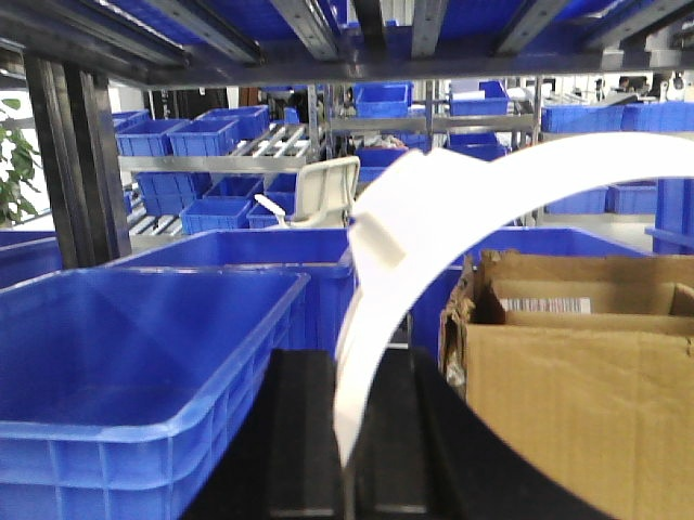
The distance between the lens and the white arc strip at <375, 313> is 4.0 in.
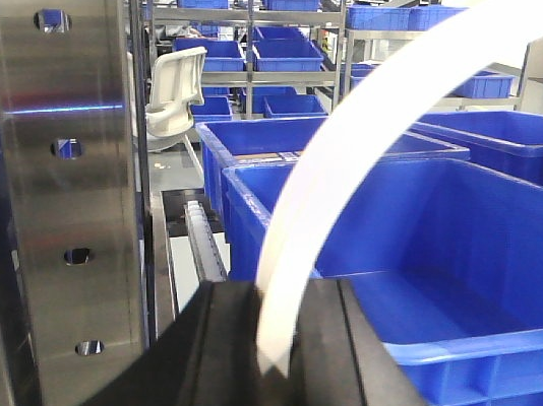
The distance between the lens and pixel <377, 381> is 3.3 in.
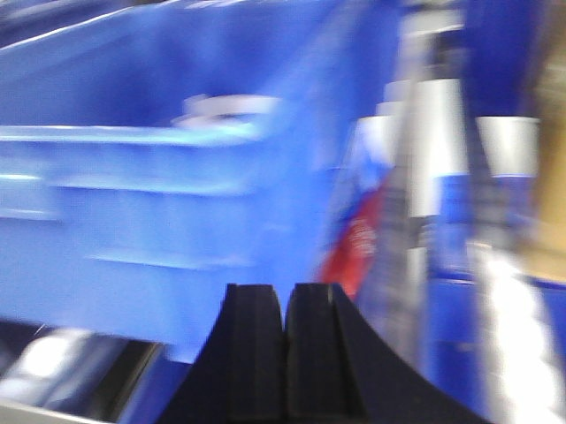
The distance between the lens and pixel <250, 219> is 8.6 in.
